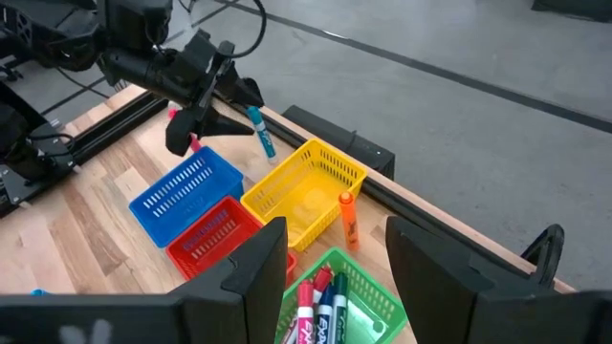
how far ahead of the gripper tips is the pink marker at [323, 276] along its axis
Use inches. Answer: roughly 7.7 in
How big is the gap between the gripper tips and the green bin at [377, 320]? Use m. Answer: roughly 0.309 m
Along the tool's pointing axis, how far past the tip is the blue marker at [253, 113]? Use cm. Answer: roughly 37.4 cm
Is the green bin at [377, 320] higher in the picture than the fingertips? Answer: no
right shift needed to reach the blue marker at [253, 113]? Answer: no
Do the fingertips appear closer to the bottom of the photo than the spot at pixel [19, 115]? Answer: yes
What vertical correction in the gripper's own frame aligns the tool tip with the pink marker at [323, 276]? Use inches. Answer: down by 7.1 in
